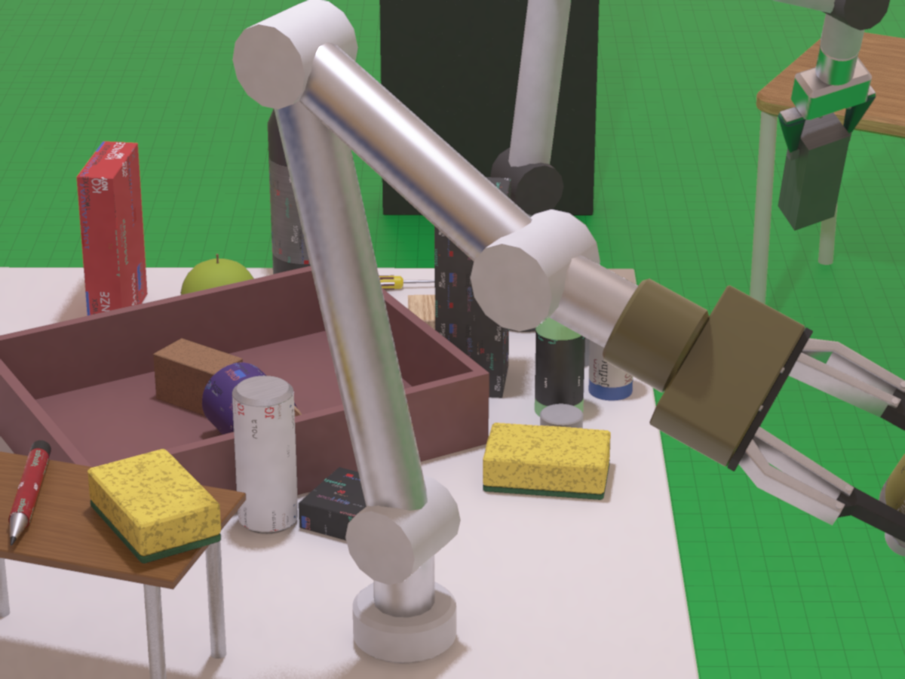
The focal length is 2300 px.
* **the box seen at (112,228) z-depth (m):** 2.34
* **the spot at pixel (809,504) depth (m):** 1.55
* **true distance the block seen at (814,173) to the sponge seen at (154,505) (m):** 1.04
* **the block seen at (814,173) depth (m):** 2.50
* **distance from camera to the sponge seen at (154,505) (m):** 1.72
* **the can seen at (265,453) depth (from camera) (m):** 1.99
* **more remote of the spot at pixel (11,627) and the spot at pixel (664,324):** spot at pixel (11,627)
